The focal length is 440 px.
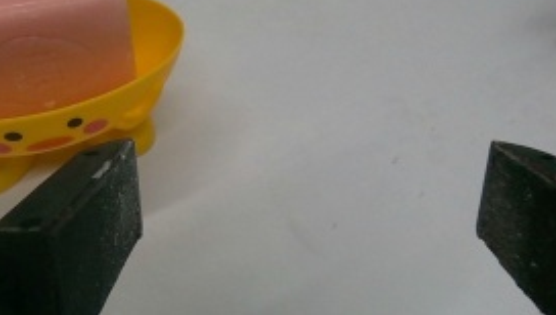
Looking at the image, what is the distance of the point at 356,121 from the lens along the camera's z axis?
24.8 centimetres

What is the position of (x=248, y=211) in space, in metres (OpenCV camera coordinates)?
(-0.014, 0.025, 0.206)

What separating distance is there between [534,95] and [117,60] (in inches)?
10.03

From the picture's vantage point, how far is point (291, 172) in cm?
22.2

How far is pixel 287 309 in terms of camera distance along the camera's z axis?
0.183m

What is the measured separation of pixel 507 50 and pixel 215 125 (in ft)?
0.711

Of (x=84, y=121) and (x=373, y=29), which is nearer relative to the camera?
(x=84, y=121)

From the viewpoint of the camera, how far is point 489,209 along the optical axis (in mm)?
89

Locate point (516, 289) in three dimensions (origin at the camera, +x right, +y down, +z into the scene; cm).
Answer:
(10.8, 6.0, 20.6)

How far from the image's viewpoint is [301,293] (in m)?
0.188

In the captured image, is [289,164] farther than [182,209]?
Yes

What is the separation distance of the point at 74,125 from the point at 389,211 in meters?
0.147

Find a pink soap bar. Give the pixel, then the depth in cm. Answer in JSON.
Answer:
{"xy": [15, 37], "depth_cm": 15.1}

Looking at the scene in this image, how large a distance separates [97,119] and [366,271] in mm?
130

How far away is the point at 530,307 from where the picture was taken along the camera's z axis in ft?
0.662

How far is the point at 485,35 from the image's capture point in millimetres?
315

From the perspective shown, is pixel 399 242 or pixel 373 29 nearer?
pixel 399 242

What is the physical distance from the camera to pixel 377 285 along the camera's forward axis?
19.6 cm
